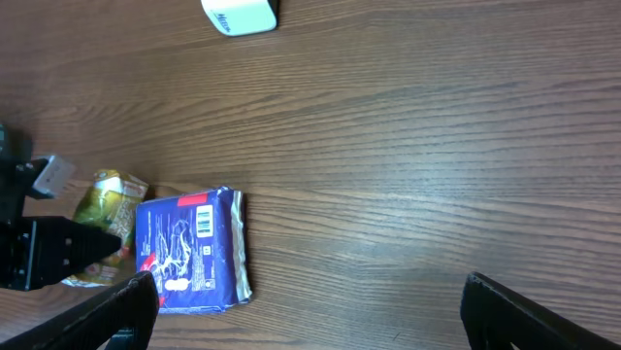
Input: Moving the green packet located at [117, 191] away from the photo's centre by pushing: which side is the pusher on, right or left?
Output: Right
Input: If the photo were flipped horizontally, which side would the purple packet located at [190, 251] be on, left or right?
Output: Right
